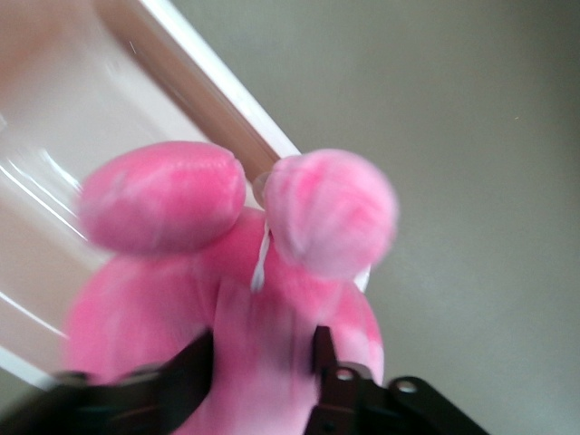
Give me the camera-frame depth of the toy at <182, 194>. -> Estimated at 17.5 centimeters.
